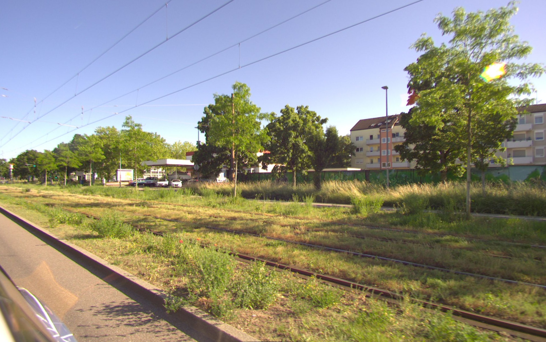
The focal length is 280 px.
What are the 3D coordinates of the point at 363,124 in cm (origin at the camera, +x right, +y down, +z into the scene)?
(2486, -1155, 7460)

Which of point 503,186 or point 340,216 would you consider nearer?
point 340,216

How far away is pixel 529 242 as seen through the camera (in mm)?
6479

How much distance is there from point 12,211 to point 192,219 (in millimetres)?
9193

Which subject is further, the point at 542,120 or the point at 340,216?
the point at 542,120

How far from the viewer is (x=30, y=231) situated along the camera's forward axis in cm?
786

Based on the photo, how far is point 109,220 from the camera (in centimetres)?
1061

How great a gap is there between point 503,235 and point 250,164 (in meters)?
31.3

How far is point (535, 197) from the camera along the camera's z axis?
1256 centimetres

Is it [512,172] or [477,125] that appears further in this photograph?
[512,172]

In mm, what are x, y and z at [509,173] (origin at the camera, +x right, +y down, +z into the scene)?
(18516, 288, 21814)

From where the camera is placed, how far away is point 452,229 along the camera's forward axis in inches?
309

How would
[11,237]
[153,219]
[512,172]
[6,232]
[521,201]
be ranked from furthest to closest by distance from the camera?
[512,172] → [521,201] → [153,219] → [6,232] → [11,237]

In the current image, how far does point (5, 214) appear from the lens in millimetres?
11604

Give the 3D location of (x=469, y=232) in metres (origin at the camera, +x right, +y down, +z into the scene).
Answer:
(5.25, 1.58, 7.41)

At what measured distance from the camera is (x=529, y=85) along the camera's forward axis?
6.63 metres

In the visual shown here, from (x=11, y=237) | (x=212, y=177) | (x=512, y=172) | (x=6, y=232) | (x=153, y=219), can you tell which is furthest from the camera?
(x=212, y=177)

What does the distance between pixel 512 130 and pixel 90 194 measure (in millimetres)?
31081

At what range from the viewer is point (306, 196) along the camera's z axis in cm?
2026

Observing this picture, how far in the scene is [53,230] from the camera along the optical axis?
788cm

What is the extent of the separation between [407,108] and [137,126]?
878 inches

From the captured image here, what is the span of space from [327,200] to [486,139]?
9240mm

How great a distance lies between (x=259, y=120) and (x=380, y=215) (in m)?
7.70
